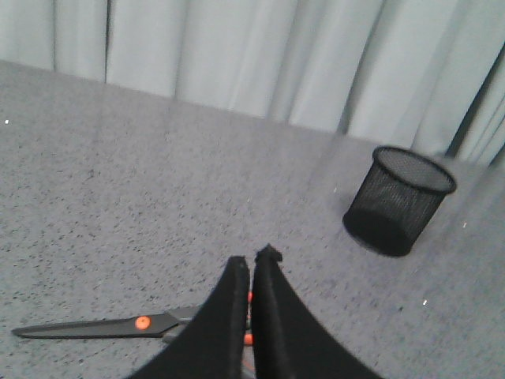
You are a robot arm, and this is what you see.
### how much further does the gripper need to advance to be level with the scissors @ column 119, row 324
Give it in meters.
0.122 meters

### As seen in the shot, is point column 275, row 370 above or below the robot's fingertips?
below

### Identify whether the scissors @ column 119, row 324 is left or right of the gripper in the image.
left

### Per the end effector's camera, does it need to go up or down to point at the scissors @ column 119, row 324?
down

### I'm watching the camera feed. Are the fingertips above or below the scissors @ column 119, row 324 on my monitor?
above

